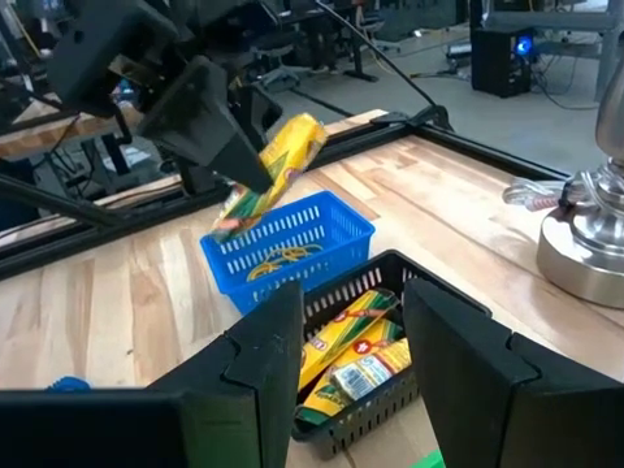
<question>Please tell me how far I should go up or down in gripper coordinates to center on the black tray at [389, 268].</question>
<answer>10.3 cm down</answer>
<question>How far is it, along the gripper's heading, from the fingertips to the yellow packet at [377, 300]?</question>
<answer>20.0 cm</answer>
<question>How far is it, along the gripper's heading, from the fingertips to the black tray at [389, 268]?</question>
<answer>23.7 cm</answer>
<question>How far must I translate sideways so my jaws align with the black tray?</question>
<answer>4.8 cm right</answer>
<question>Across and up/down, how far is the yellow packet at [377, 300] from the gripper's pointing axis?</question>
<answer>3.4 cm right; 11.4 cm down</answer>
